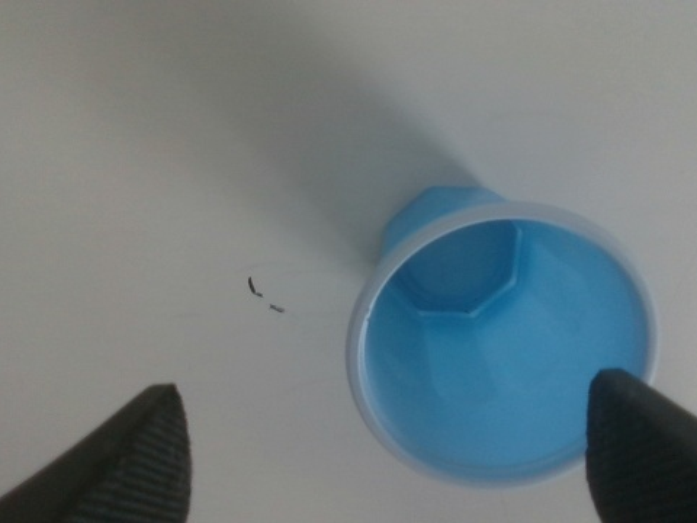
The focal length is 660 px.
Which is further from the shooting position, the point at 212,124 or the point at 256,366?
the point at 256,366

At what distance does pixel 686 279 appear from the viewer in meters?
0.224

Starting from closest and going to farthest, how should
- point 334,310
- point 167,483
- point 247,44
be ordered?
point 167,483 → point 247,44 → point 334,310

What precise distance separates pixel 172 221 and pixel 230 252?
2.1 centimetres

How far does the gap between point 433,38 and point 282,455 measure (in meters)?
0.152

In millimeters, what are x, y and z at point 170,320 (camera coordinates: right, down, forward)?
(-60, 20, 225)

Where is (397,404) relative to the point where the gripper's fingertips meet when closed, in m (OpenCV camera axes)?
(0.003, 0.007, 0.047)

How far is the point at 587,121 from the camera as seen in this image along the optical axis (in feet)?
0.689

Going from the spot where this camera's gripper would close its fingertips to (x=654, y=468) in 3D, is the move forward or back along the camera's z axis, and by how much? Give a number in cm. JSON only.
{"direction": "back", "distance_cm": 2.6}

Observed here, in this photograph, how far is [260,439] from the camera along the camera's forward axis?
0.777ft

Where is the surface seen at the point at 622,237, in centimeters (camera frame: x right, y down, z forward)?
(9.3, -0.8, 21.9)

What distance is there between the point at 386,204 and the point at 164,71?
8.0 cm

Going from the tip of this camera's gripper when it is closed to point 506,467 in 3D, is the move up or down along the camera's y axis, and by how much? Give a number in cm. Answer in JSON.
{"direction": "down", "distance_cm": 2.0}

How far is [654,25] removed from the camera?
20.3 cm

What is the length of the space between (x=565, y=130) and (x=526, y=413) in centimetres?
9.4

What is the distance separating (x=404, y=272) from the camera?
0.698ft

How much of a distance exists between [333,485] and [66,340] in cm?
10.6

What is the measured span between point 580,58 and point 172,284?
0.151 m

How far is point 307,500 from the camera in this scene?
0.241 metres

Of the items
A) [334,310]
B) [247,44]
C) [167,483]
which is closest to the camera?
[167,483]

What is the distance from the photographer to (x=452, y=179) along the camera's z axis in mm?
214

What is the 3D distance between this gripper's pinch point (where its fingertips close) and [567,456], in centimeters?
6.4

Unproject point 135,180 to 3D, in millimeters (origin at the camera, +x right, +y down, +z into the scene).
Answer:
(-68, -26, 213)

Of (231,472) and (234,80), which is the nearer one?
(234,80)

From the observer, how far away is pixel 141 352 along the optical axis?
0.227 metres

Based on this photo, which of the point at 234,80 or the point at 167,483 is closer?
the point at 167,483

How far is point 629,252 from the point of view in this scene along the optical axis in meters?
0.220
